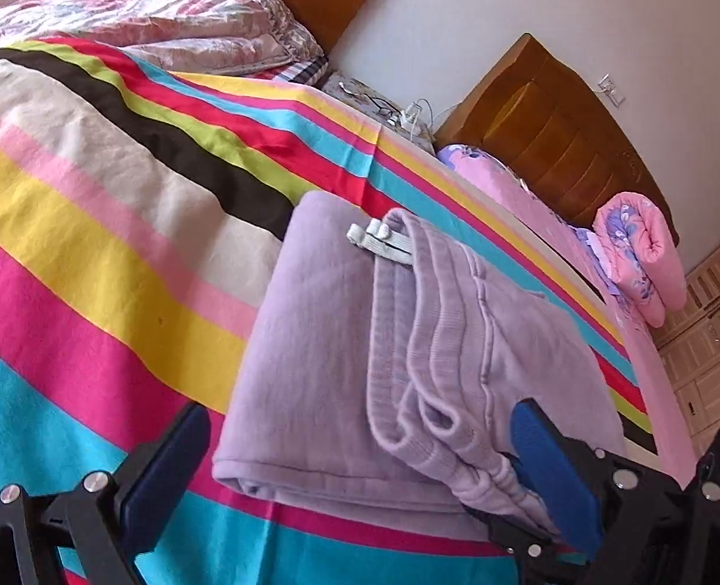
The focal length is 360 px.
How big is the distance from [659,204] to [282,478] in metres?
2.48

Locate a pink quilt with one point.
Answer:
(127,3)

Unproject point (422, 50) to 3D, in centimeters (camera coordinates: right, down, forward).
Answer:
(26.6, -104.5, 129.5)

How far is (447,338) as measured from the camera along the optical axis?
212mm

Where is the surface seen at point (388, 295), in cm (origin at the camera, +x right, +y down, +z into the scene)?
(1.8, 0.2, 23.7)

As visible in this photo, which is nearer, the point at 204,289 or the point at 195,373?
the point at 195,373

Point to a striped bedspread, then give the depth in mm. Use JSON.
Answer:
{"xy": [68, 244], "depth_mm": 143}

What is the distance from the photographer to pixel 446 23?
1.20 metres

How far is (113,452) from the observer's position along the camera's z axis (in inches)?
4.68

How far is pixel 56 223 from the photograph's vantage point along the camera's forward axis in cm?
14.2

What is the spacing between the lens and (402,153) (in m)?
0.50

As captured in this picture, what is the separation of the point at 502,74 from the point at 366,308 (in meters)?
1.50

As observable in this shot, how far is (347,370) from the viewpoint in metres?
0.20

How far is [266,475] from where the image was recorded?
5.52 inches

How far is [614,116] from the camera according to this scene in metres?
1.38

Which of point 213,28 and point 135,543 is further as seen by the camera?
point 213,28

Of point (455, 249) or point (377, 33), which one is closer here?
point (455, 249)

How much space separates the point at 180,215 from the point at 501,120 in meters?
1.52

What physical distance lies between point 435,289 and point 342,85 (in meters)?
1.31
